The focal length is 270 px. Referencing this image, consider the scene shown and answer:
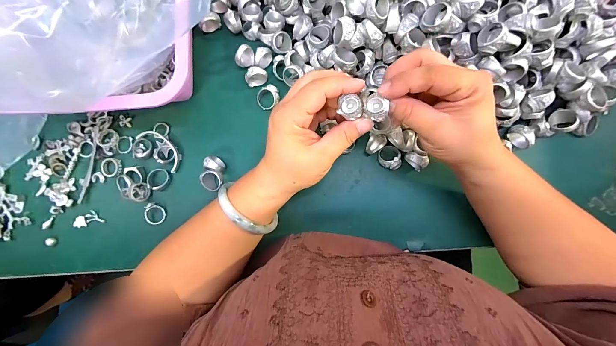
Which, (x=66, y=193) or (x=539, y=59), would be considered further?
(x=66, y=193)

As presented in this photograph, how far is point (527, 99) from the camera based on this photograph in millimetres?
288

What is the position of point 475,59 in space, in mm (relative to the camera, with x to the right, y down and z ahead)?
(167, -114, 271)

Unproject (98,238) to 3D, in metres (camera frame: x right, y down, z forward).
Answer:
(-0.255, 0.080, 0.330)

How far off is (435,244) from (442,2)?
0.252 m

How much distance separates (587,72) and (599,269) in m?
0.191

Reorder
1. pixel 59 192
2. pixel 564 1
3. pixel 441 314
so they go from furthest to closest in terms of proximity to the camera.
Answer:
pixel 59 192 > pixel 564 1 > pixel 441 314

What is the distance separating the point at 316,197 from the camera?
0.322 meters

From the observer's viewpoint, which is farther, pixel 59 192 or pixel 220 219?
pixel 59 192

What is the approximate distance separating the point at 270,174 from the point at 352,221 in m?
0.130

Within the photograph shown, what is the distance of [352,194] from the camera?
12.77 inches

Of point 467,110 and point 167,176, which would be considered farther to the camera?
point 167,176

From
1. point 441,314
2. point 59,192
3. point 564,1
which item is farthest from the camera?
point 59,192

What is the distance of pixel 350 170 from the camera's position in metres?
0.325

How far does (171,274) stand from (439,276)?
239mm

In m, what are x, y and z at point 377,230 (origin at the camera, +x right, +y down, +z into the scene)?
(0.082, 0.068, 0.320)

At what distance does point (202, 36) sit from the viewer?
34.3 centimetres

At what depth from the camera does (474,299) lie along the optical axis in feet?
0.691

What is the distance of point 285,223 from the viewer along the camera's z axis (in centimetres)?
31.1

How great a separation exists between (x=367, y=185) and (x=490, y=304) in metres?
0.160

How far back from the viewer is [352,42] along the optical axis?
282mm

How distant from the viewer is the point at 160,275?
9.86 inches

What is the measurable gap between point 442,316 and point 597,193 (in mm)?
270
